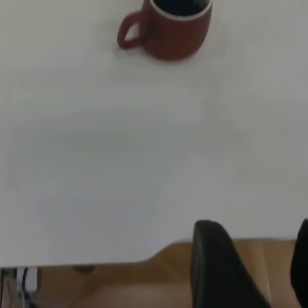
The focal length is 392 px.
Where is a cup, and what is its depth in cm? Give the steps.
Position in the image: (171, 29)
Edge pixels: (118, 30), (208, 30)
Size in the image = 208 - 118 = 90 px
True size ≈ 11.5 cm
Depth = focal length × true size / size in the image = 392 × 11.5 / 90 = 50.1 cm
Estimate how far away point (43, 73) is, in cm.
53.6
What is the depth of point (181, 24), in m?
0.467
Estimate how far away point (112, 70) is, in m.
0.538
